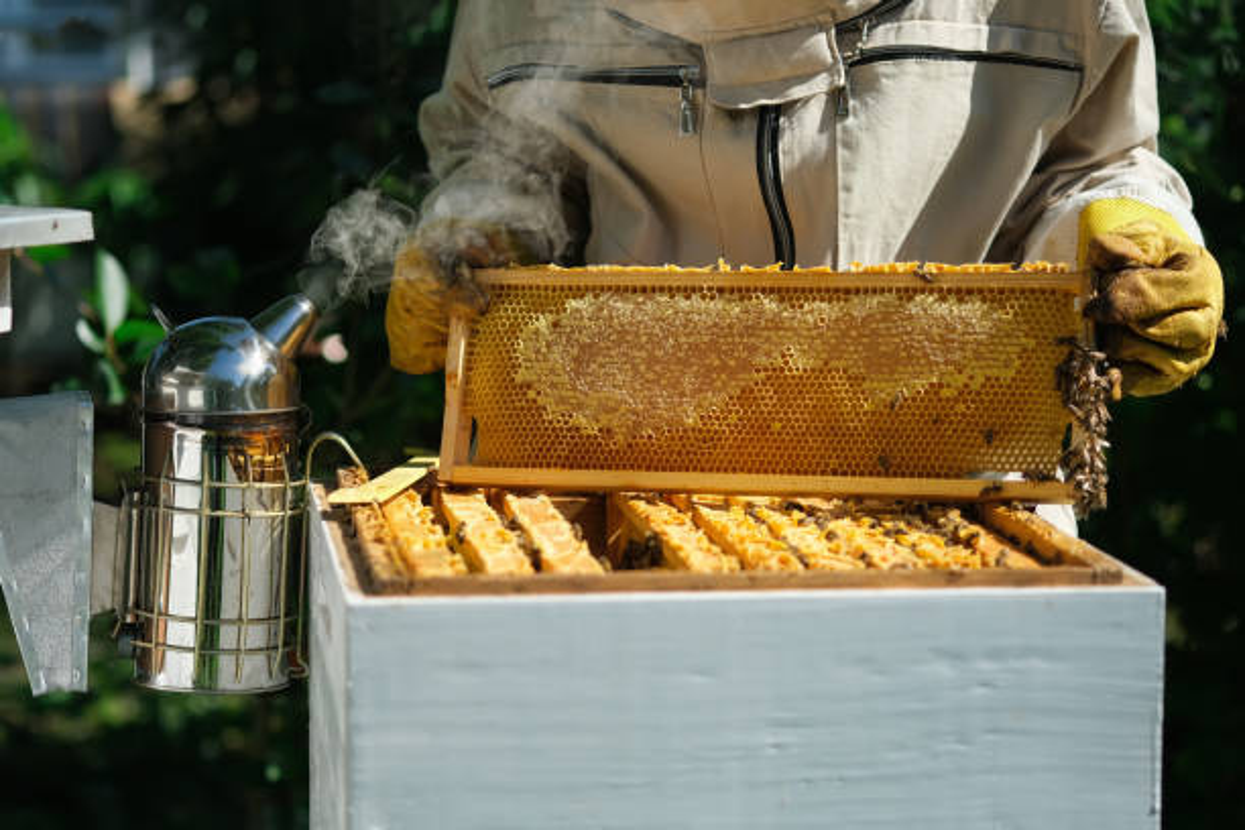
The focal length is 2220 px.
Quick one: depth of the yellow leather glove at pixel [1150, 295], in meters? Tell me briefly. 1.50 m.
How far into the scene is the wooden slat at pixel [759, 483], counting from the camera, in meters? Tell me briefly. 1.55 m.
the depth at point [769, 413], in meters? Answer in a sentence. It's 1.57 m away.
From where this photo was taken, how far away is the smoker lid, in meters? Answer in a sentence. That's 1.51 m.
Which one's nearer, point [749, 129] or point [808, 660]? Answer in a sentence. Point [808, 660] is nearer the lens.
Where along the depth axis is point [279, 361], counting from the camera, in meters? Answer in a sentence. It's 1.55 m away.
